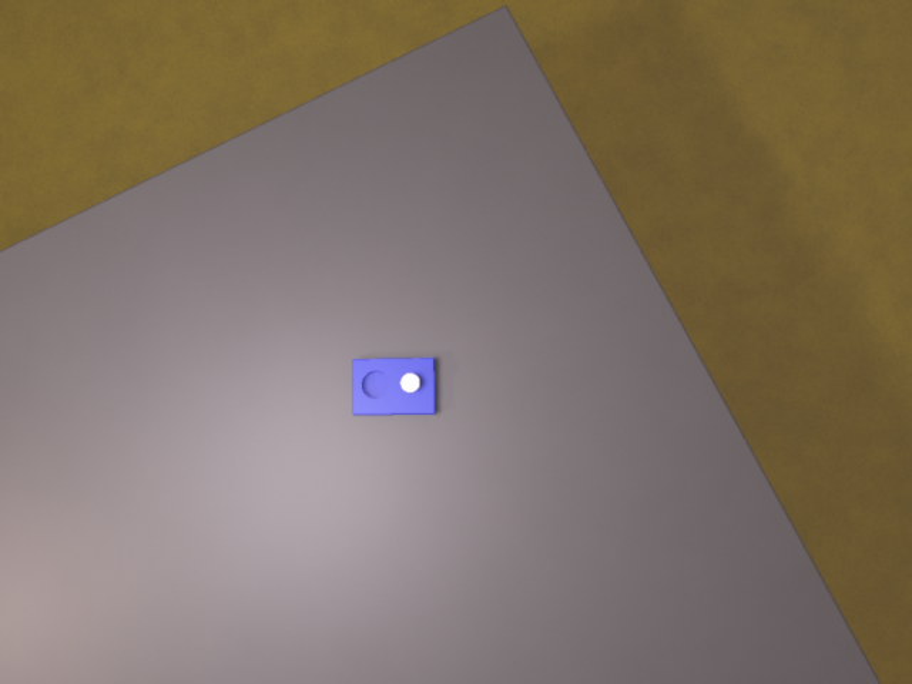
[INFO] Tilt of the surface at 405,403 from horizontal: 0 deg
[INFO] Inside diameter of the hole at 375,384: 2 centimeters
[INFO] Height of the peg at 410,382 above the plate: 1 centimeter
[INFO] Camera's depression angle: 82 deg
